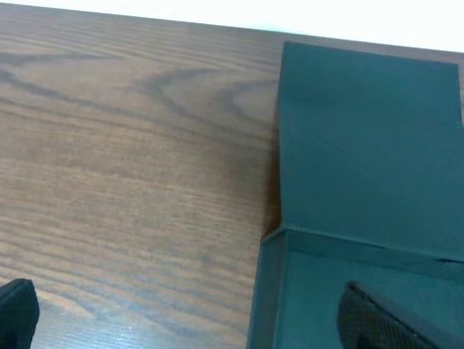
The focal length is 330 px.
Compute the distance along the gripper's forward axis from the finger tips to the box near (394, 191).
A) 17.5 cm
B) 25.8 cm
C) 37.8 cm
D) 12.0 cm
A) 17.5 cm
teleop check: sideways distance from claw to the box?
A) left: 17.9 cm
B) right: 17.9 cm
B) right: 17.9 cm
